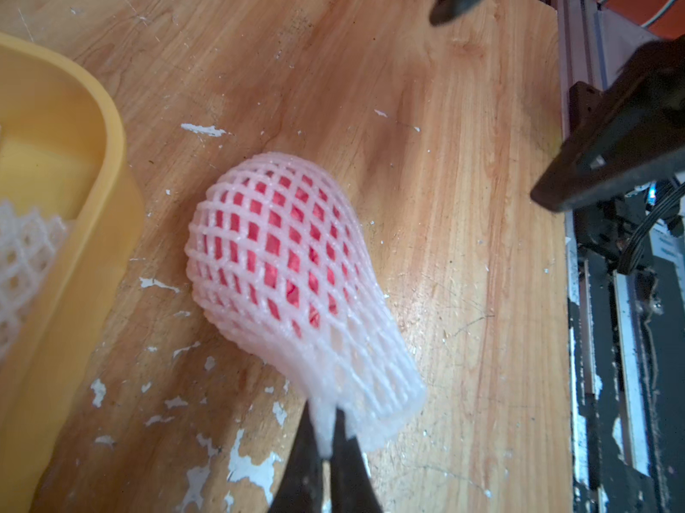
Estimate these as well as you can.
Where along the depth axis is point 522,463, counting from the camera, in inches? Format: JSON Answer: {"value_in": 7.1}
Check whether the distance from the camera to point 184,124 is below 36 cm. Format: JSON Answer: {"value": true}
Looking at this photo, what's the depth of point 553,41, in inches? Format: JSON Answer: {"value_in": 14.1}
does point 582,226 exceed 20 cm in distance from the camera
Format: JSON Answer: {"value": true}
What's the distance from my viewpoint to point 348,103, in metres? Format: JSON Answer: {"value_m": 0.234}
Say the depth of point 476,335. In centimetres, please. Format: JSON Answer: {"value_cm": 20.0}
